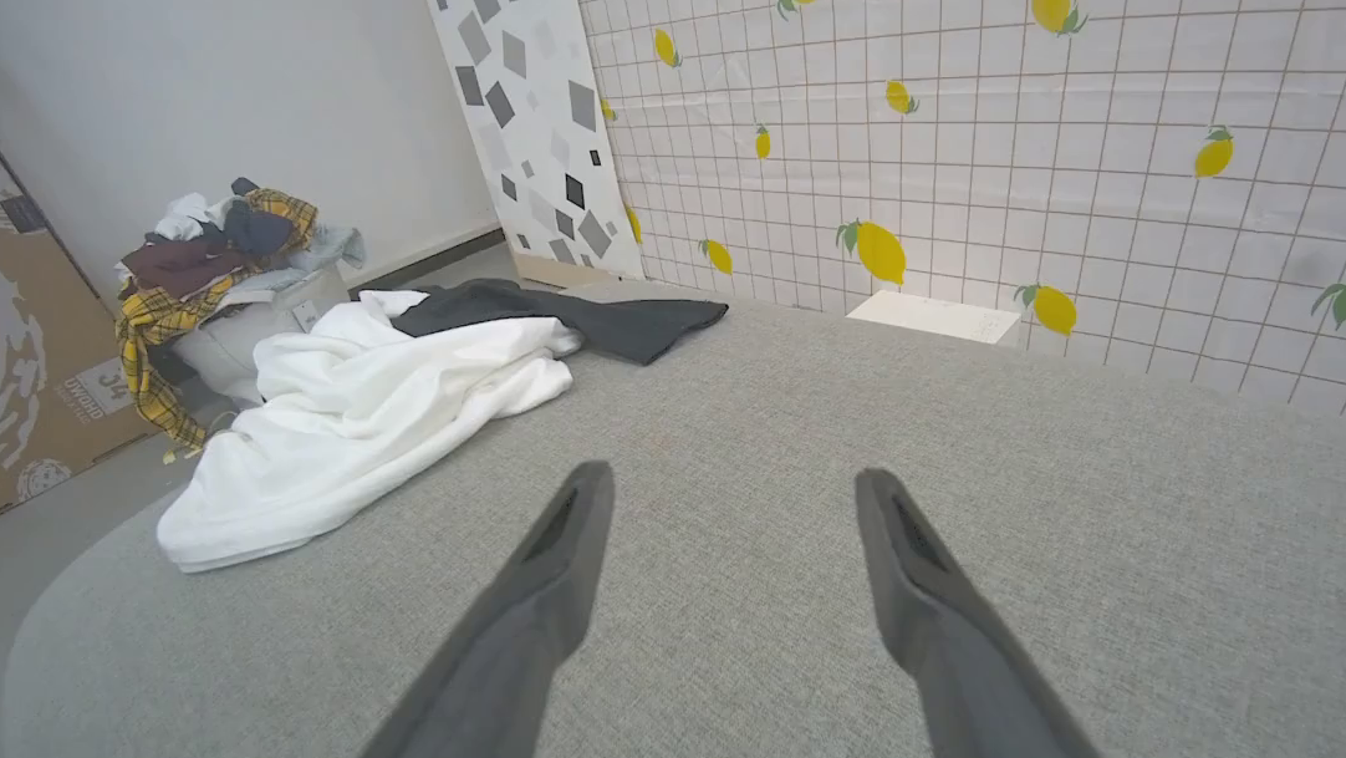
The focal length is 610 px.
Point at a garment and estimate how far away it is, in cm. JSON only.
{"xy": [375, 417], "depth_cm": 35.3}
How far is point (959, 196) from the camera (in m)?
0.811
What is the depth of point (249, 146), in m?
1.561
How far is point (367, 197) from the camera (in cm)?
179.0
